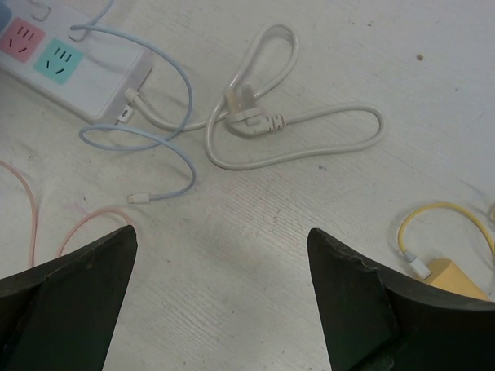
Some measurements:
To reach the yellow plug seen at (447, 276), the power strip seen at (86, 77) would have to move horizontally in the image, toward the right.
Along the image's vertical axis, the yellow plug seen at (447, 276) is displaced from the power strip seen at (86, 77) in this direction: down.
